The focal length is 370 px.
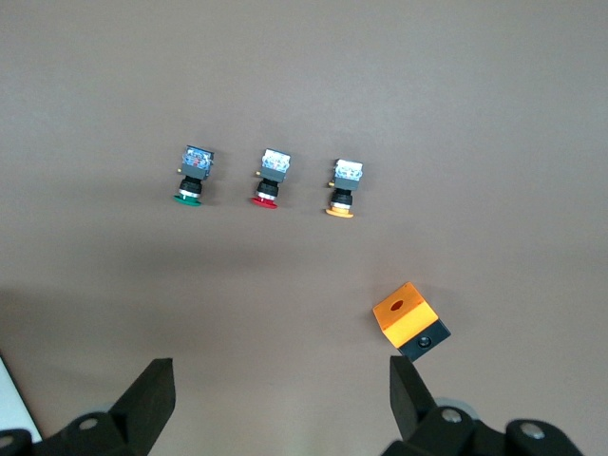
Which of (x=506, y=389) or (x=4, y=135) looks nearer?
(x=4, y=135)

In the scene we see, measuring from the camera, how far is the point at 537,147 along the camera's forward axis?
51.6cm

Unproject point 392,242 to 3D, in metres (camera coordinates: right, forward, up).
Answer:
(0.128, 0.544, -0.020)

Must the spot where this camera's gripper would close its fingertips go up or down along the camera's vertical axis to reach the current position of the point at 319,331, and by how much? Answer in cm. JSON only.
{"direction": "down", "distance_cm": 9.9}

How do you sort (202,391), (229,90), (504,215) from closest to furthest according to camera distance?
(229,90), (504,215), (202,391)

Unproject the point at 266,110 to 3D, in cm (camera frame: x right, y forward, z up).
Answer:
(-5.4, 49.9, 16.2)

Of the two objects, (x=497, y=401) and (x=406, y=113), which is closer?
(x=406, y=113)

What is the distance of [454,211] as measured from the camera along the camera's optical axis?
1.755 feet

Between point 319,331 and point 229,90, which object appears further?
point 319,331

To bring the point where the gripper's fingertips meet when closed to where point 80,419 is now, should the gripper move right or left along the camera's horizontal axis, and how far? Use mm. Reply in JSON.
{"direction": "left", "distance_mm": 54}

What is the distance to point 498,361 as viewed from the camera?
591 mm

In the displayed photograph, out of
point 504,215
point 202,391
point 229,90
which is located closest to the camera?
point 229,90

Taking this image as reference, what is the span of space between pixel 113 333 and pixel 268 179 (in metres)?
0.346

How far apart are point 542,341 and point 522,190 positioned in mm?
251

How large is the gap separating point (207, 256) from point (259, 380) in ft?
0.728

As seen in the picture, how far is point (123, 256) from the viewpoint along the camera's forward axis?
21.30 inches

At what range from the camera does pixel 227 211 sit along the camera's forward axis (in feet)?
1.737

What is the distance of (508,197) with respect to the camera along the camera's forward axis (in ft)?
1.744

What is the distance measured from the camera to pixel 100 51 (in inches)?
18.85

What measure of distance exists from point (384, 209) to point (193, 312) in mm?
327

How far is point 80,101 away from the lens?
19.37 inches

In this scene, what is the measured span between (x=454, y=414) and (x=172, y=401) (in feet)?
0.364

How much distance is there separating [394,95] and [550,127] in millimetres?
226

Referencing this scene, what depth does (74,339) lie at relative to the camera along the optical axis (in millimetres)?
568

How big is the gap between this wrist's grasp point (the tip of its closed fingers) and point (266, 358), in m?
0.447

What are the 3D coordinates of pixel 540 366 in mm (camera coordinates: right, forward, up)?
(382, 595, -223)

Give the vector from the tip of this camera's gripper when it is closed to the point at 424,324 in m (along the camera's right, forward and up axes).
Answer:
(0.169, 0.328, -0.068)
